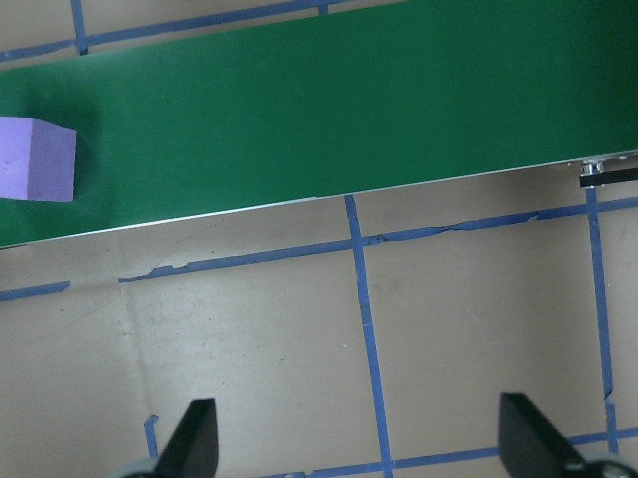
(1) i need the depth for the spot at pixel (446,401)
[A] 105 millimeters
[B] 291 millimeters
[C] 175 millimeters
[D] 484 millimeters
Solution: D
(2) i need the depth for the spot at pixel (153,86)
[A] 584 millimeters
[B] 389 millimeters
[C] 259 millimeters
[D] 172 millimeters
Solution: B
(3) i need the depth for the spot at pixel (118,271)
[A] 477 millimeters
[B] 141 millimeters
[C] 260 millimeters
Solution: A
(4) i need the depth for the spot at pixel (258,217)
[A] 778 millimeters
[B] 170 millimeters
[C] 282 millimeters
[D] 469 millimeters
Solution: D
(5) i need the depth for the spot at pixel (52,396)
[A] 797 millimeters
[B] 493 millimeters
Solution: B
(6) i need the depth for the spot at pixel (484,98)
[A] 186 millimeters
[B] 89 millimeters
[C] 386 millimeters
Solution: C
